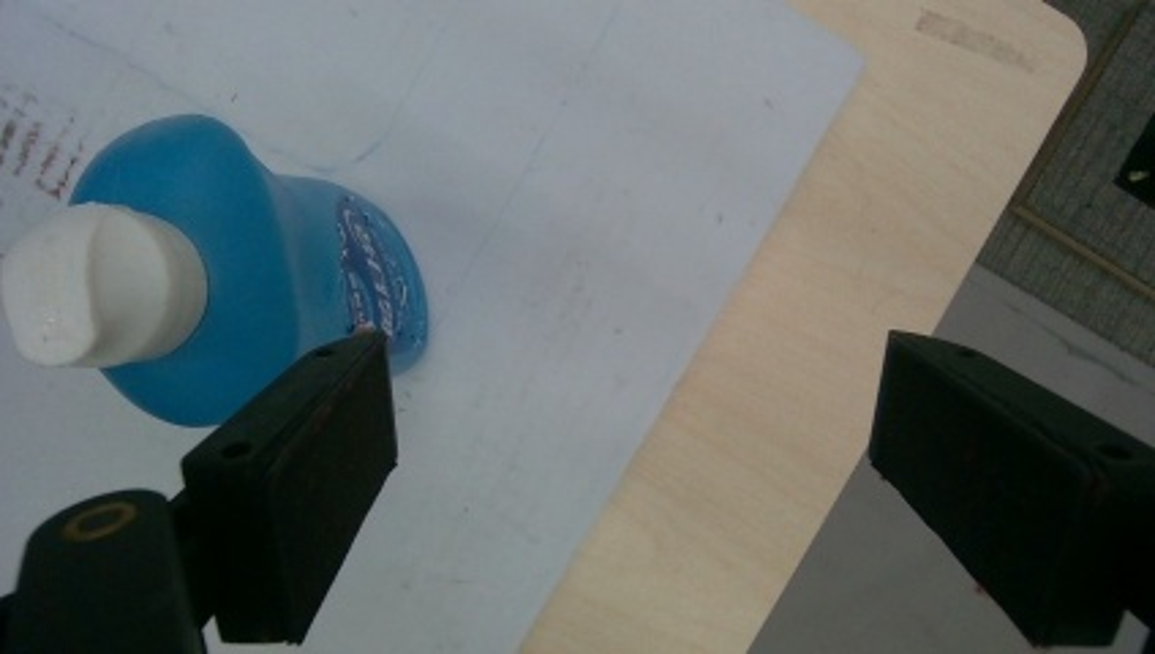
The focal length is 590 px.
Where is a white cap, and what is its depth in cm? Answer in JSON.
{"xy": [102, 273], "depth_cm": 10.9}
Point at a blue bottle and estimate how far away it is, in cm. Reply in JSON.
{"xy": [246, 262], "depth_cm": 14.0}
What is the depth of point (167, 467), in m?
0.303
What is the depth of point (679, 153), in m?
0.309
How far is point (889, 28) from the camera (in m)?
0.319
